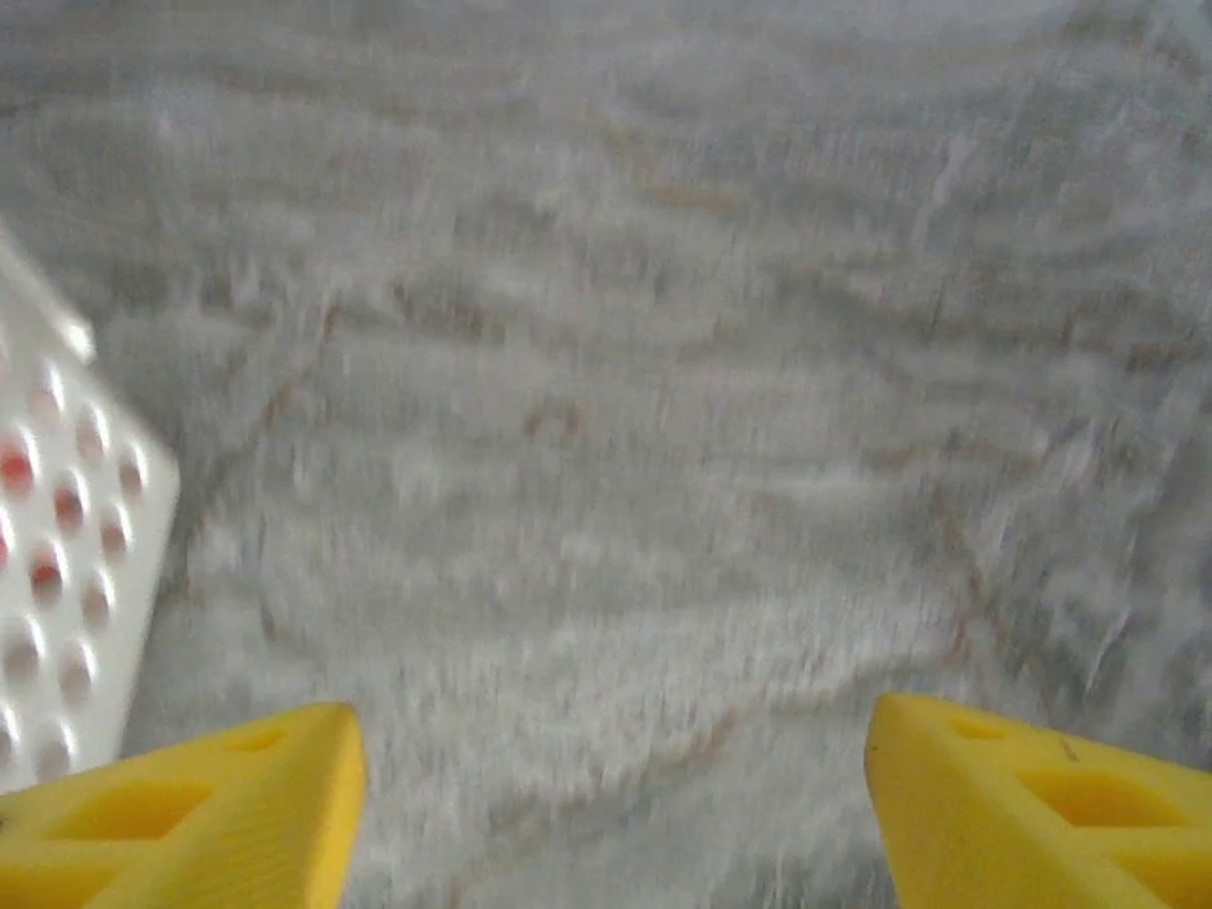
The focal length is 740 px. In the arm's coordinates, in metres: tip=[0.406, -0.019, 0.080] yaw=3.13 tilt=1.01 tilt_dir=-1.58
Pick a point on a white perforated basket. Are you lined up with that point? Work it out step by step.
White perforated basket: at (89, 481)
Where the gripper would land if lowered vertically: (623, 806)
Error right in the picture ≈ -0.106 m
Error up in the picture ≈ 0.057 m
Picture right, in the arm's axes = (cos(yaw), sin(yaw)) = (cos(3.13), sin(3.13)) = (-1.000, 0.012)
Picture up, in the arm's axes = (-sin(yaw), cos(yaw)) = (-0.012, -1.000)
Move = error right × picture right + error up × picture up = -0.106 × (-1.000, 0.012) + 0.057 × (-0.012, -1.000) = (0.105, -0.058) m
New position = tip + move = (0.406, -0.019) + (0.105, -0.058) = (0.511, -0.077) m
Distance to move = √(0.105² + (-0.058)²) = 0.120 m
Lined up (within 0.02 m)? 0.120 ≥ 0.02, so no
